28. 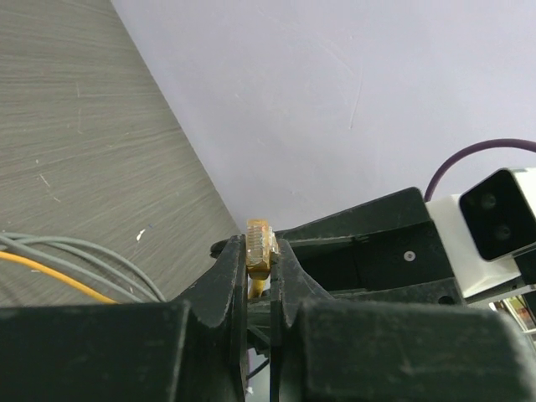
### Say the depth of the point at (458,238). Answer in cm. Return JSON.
{"answer_cm": 20.8}

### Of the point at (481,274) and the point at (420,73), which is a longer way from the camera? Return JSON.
{"answer": "point at (420,73)"}

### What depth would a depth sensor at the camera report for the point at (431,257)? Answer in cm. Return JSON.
{"answer_cm": 19.8}

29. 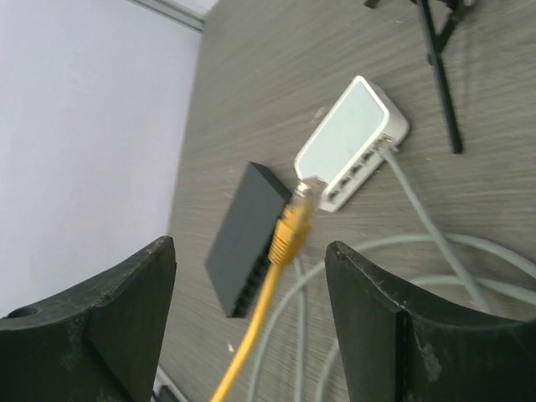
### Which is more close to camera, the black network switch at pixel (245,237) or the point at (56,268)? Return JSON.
{"answer": "black network switch at pixel (245,237)"}

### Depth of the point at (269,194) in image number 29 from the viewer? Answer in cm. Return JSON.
{"answer_cm": 38.7}

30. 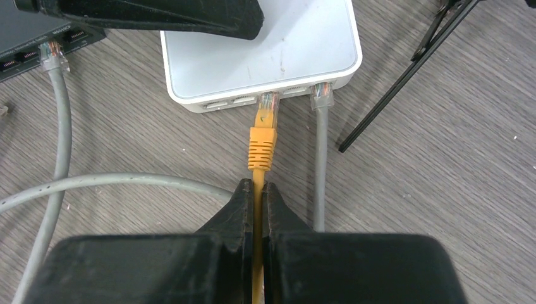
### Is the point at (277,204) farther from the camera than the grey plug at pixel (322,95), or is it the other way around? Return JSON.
{"answer": "grey plug at pixel (322,95)"}

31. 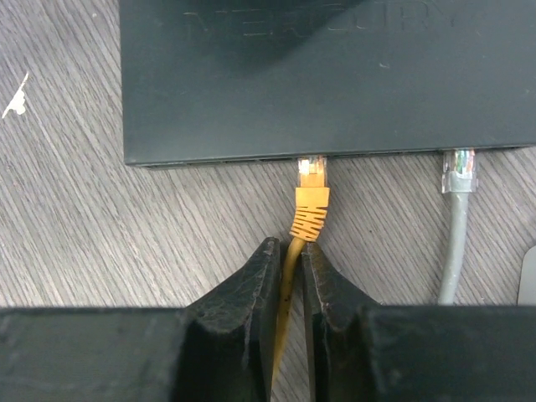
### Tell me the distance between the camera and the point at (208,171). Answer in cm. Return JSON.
{"answer_cm": 16.0}

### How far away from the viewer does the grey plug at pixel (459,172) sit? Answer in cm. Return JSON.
{"answer_cm": 14.3}

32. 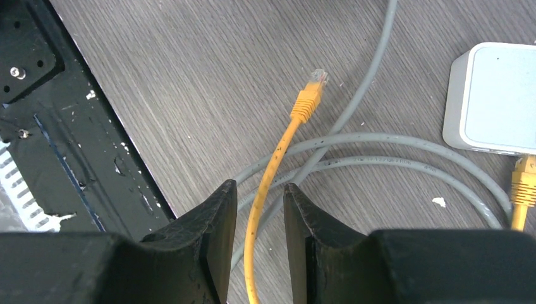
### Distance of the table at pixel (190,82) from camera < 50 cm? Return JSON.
{"answer": true}

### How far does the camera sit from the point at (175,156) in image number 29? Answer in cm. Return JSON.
{"answer_cm": 82.1}

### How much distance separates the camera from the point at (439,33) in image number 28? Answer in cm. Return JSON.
{"answer_cm": 64.3}

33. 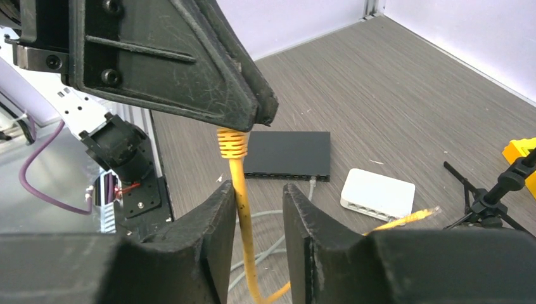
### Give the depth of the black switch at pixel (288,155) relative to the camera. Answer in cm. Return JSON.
{"answer_cm": 50.5}

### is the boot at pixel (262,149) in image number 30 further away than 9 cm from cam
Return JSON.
{"answer": true}

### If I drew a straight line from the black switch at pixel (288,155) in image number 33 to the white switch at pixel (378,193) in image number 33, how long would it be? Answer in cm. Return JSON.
{"answer_cm": 16.7}

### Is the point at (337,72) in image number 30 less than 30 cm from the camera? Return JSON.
{"answer": true}

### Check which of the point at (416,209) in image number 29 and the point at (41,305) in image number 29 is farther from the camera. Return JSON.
{"answer": "point at (416,209) in image number 29"}

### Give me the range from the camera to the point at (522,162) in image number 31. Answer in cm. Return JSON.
{"answer_cm": 14.7}

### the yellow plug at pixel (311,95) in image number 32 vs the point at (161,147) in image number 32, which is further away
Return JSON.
{"answer": "point at (161,147) in image number 32"}

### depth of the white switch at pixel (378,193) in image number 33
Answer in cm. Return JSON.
{"answer_cm": 43.2}

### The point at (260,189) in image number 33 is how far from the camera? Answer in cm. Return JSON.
{"answer_cm": 49.8}

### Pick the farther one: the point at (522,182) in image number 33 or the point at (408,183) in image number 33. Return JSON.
{"answer": "point at (408,183) in image number 33"}

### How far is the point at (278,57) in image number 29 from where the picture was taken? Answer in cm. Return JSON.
{"answer_cm": 48.1}

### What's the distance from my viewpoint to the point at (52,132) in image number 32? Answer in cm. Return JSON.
{"answer_cm": 24.4}

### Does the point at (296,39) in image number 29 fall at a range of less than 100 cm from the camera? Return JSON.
{"answer": true}

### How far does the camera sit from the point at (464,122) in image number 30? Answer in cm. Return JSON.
{"answer_cm": 16.2}

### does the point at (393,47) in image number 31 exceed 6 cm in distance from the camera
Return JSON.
{"answer": true}

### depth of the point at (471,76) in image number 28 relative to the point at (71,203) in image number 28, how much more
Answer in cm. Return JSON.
{"answer_cm": 20.8}

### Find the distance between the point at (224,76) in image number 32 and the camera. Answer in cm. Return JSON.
{"answer_cm": 22.4}

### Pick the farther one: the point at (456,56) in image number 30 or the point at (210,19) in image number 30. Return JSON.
{"answer": "point at (456,56) in image number 30"}

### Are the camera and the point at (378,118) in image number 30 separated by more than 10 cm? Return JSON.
{"answer": true}

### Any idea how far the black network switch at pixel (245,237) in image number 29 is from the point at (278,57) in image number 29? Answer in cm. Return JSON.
{"answer_cm": 24.5}

